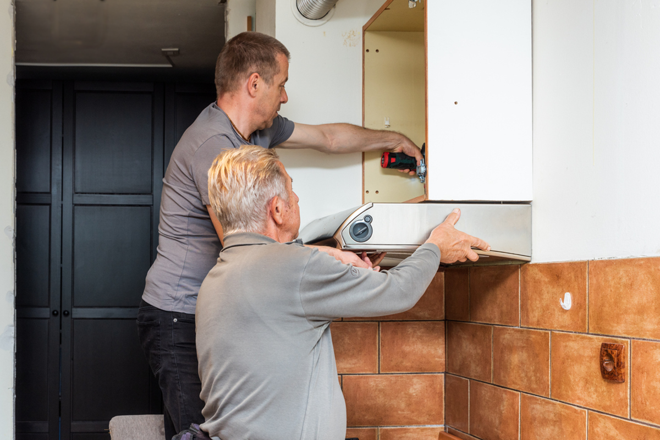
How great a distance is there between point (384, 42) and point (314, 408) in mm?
1342

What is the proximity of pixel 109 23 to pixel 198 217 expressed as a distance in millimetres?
1991

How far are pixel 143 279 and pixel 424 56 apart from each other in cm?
290

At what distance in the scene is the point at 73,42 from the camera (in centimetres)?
325

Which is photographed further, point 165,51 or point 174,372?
point 165,51

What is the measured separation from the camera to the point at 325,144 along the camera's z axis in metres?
1.91

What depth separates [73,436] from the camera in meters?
3.67

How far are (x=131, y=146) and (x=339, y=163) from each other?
2360mm

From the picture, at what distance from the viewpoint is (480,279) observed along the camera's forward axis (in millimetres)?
1776

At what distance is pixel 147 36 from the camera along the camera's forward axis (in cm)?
321

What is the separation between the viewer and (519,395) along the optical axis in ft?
5.15

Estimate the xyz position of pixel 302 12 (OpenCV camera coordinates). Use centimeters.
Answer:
(-9, -70, 198)

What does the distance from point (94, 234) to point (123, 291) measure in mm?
422

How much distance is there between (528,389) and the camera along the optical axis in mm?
1525

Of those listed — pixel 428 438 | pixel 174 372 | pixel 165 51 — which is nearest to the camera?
pixel 174 372

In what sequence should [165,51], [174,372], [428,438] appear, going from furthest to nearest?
[165,51], [428,438], [174,372]

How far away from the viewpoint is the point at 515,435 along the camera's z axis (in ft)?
5.21

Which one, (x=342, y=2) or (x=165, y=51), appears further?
(x=165, y=51)

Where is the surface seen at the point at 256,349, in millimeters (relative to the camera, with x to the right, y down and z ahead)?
(-130, 230, 1044)

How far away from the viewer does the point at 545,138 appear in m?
1.47

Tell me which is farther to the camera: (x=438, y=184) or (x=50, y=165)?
(x=50, y=165)

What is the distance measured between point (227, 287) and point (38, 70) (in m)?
3.28

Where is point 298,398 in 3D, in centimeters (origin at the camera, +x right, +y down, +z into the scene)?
(-6, 32, 105)
